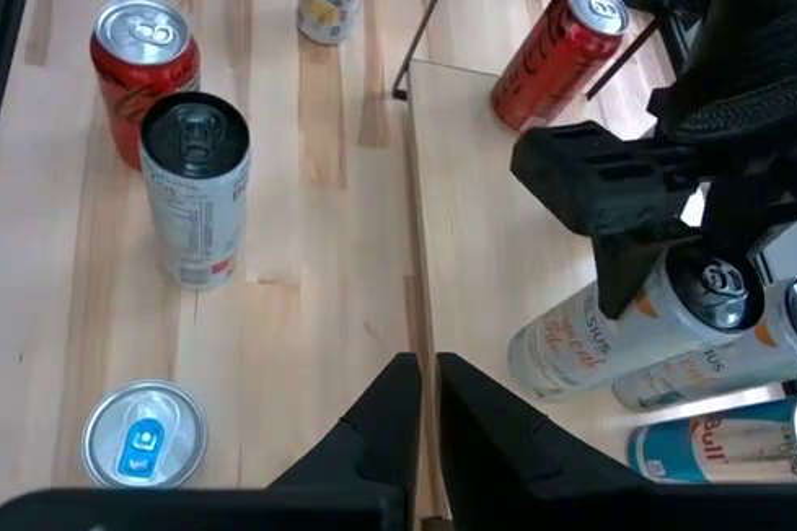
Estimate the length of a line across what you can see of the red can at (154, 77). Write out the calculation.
True size ≈ 6.5 cm
Edges: (102, 92), (199, 65)
Size in pixels = sqrt((199 - 102)^2 + (92 - 65)^2) = 101 px
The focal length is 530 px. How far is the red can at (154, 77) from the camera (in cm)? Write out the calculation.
Depth = focal length * true size / size in pixels = 530 * 6.5 / 101 = 34.1 cm
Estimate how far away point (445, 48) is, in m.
0.577
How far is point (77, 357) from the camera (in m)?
0.358
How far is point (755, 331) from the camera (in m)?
0.306
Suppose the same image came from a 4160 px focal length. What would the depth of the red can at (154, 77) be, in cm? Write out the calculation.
Depth = focal length * true size / size in pixels = 4160 * 6.5 / 101 = 267.7 cm
